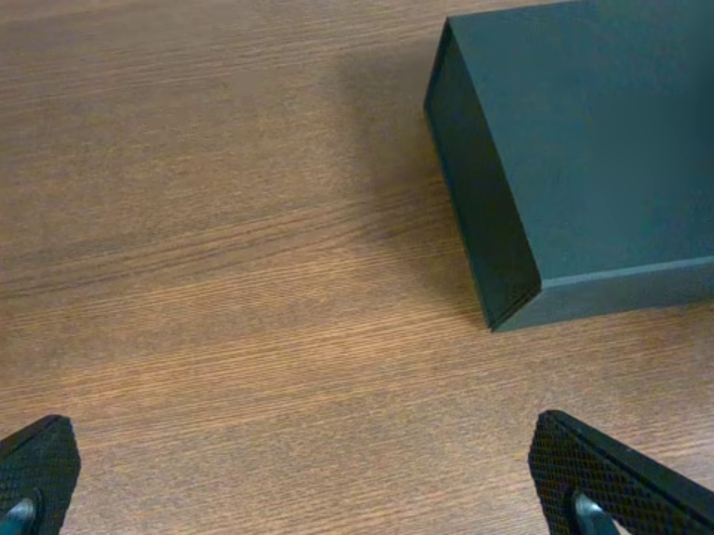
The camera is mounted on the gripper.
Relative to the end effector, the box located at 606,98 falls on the right.
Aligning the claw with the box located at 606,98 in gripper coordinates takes 17 centimeters to the right and 4 centimeters up.
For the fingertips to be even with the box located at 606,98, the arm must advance 21 centimeters.
